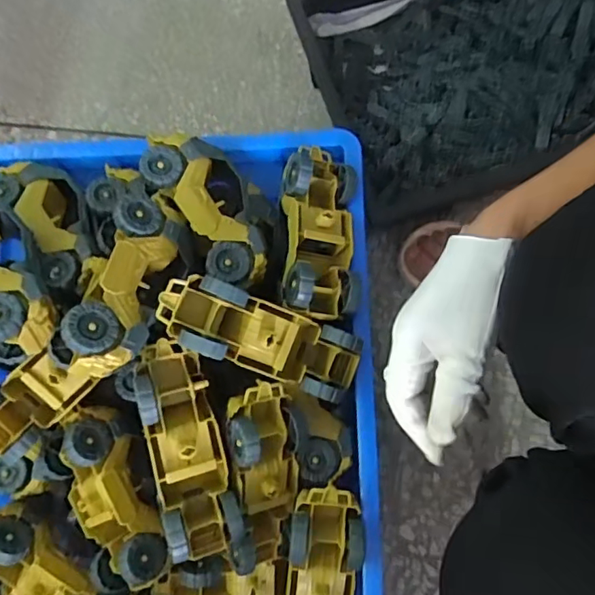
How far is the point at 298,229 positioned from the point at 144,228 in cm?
13.3

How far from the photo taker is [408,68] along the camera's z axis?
2.113 ft

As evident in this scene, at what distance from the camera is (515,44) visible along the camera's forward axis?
572mm

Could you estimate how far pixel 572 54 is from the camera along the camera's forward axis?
22.03 inches

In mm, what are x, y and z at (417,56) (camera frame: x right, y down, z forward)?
(144, -287, 636)

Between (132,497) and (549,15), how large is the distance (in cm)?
63.1

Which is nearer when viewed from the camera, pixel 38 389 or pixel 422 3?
pixel 38 389

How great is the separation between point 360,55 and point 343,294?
0.344 m

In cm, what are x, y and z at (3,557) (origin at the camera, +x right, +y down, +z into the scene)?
(-24.3, 21.5, 46.4)

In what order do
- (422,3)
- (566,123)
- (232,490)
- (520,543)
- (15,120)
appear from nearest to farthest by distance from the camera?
1. (520,543)
2. (232,490)
3. (566,123)
4. (422,3)
5. (15,120)

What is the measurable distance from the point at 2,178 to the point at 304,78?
0.368 metres

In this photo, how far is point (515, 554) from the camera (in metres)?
0.264

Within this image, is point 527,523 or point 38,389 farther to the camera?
point 38,389

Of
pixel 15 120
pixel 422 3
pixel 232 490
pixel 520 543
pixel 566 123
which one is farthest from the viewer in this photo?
pixel 15 120

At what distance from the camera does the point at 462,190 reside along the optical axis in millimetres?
576

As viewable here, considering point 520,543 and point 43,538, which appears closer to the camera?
point 520,543

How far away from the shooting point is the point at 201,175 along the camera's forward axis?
498 mm

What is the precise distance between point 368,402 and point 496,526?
22.3 centimetres

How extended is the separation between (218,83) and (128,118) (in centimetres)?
12.5

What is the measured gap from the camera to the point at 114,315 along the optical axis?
0.427 m

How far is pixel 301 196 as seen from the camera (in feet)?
1.645

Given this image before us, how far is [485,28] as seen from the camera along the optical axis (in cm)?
59.6

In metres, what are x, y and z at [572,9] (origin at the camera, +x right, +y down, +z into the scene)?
(0.287, -0.301, 0.553)
